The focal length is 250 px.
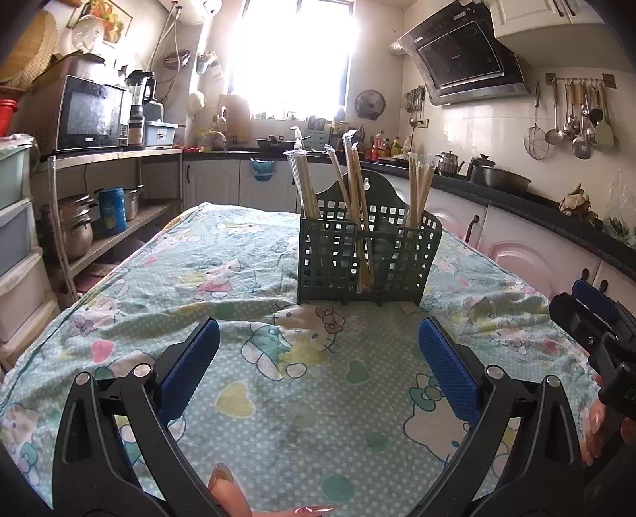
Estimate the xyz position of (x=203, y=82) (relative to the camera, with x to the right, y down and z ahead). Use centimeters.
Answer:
(-102.9, -154.1, 163.3)

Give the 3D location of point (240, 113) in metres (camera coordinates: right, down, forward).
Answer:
(-0.677, -1.231, 1.836)

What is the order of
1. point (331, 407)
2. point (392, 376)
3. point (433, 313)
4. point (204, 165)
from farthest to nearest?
point (204, 165) → point (433, 313) → point (392, 376) → point (331, 407)

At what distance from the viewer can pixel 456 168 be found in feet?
3.505

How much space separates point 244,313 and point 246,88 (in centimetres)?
235.9

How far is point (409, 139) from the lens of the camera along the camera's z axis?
5.750 ft

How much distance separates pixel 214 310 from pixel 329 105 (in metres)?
2.332

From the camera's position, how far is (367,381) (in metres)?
0.192

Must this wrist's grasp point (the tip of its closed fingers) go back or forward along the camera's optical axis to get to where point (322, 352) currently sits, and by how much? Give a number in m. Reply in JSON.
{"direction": "forward", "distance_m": 0.092}

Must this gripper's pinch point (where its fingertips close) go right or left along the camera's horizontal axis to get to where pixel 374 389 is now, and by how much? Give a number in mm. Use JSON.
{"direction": "right", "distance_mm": 49}

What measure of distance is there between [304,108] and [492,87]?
1.666 metres

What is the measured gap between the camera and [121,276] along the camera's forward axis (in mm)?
286

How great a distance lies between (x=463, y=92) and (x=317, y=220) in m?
1.558

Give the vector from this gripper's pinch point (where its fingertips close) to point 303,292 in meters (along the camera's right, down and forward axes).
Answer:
(-0.017, 0.013, 0.171)

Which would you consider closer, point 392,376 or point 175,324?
point 392,376

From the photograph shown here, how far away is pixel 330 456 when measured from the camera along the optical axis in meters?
0.124

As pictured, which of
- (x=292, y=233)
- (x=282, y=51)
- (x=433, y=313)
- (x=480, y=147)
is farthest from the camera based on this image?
(x=282, y=51)

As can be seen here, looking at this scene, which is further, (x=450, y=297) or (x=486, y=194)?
(x=486, y=194)

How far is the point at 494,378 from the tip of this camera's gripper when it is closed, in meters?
0.094

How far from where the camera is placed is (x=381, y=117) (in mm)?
2030

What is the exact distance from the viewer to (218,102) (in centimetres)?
174.5

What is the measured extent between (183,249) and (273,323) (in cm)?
25.9

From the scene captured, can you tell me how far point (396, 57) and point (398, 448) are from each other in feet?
9.265

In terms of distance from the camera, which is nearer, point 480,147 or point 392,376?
point 392,376

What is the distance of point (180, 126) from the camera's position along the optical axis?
1.473 metres

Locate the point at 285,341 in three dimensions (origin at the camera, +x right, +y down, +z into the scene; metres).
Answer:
(-0.032, 0.087, 0.233)

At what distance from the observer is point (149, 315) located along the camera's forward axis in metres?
0.222
